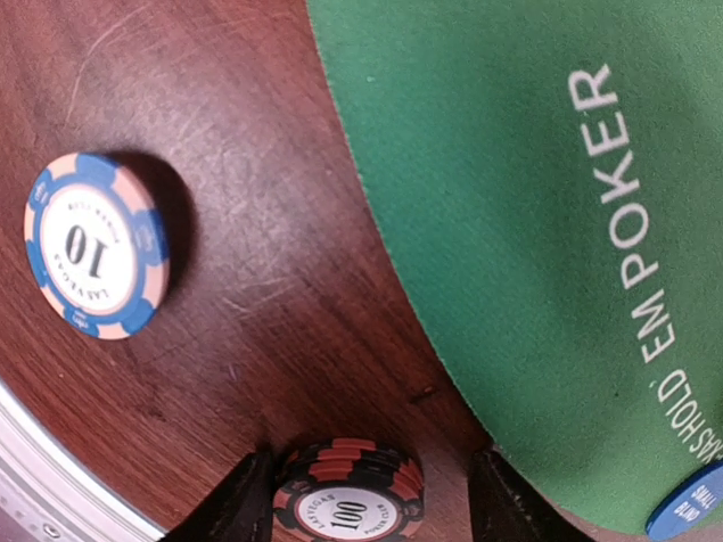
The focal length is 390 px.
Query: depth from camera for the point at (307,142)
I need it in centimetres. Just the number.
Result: 6.6
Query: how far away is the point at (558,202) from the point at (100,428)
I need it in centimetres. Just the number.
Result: 13.7
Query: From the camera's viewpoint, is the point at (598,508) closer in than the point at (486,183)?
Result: No.
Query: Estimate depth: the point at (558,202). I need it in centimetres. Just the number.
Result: 6.6
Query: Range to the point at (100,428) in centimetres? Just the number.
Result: 9.5
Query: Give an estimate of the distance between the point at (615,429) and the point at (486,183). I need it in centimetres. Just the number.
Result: 7.9
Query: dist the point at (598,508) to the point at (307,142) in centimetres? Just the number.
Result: 14.3
